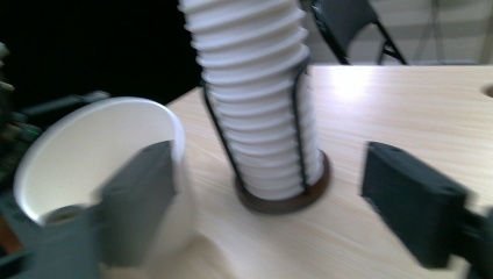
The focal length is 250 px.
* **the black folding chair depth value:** 31.1 in
